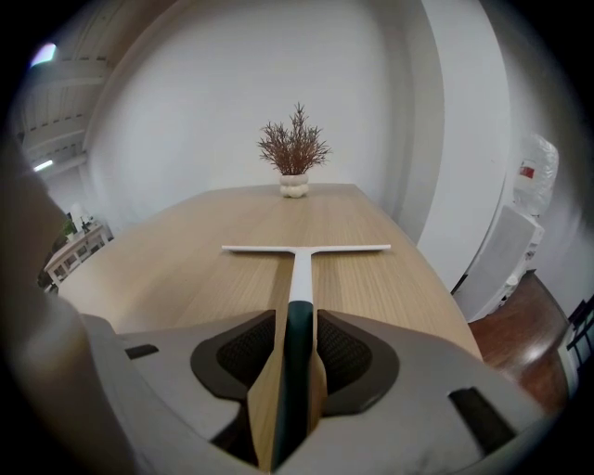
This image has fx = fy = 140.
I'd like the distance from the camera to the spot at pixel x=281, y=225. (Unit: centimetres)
Approximately 32.3 centimetres.
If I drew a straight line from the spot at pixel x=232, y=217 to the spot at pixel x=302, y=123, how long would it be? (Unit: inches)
Straight line: 14.3 inches.
